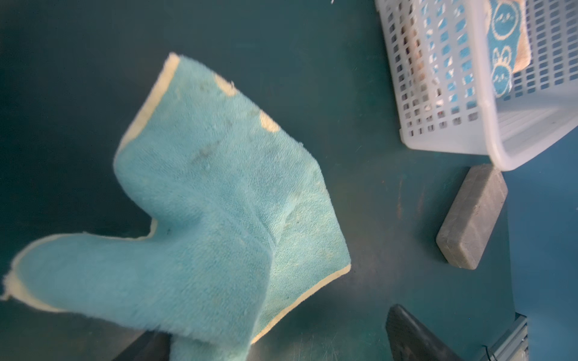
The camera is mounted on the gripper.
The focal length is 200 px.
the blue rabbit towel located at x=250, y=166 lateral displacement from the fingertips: 2.6 cm to the left
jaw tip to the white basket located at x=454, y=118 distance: 21.8 cm
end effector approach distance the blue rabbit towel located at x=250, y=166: 8.9 cm
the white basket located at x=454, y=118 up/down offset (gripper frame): 6.4 cm up
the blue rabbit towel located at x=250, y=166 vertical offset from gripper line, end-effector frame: 3.7 cm up
